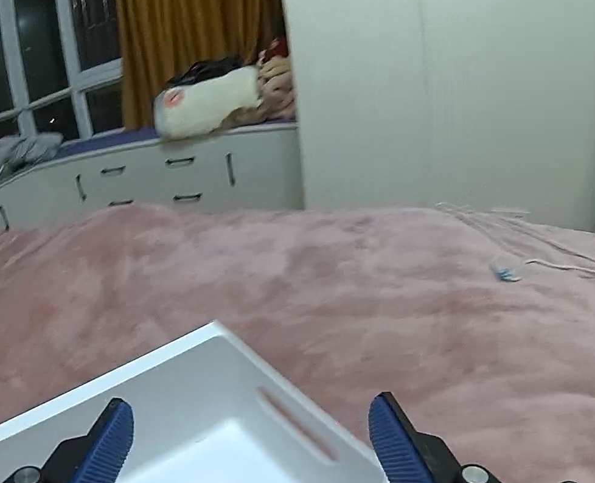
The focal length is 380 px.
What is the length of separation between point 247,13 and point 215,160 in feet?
2.611

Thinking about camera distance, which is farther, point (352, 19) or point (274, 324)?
point (352, 19)

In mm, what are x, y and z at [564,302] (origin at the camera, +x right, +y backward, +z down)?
(346, -385, 60)

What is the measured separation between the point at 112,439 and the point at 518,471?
29.7cm

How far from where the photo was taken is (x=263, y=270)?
0.502m

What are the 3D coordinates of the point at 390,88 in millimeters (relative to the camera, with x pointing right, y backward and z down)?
(282, -1022, -457)

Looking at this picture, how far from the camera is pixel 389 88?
1.023 metres

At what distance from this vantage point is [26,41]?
188.1cm

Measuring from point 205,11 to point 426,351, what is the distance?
198.3cm

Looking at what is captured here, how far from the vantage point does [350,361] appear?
0.346 metres

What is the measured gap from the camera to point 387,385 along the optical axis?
1.039 ft

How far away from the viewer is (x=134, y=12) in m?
1.638

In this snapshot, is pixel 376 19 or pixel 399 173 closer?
pixel 376 19

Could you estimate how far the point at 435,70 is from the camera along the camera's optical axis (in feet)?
3.249

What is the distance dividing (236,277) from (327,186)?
747 millimetres

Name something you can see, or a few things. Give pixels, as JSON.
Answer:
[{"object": "thin white cord", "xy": [557, 261]}]

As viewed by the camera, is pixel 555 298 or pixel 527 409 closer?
pixel 527 409

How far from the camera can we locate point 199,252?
545 millimetres
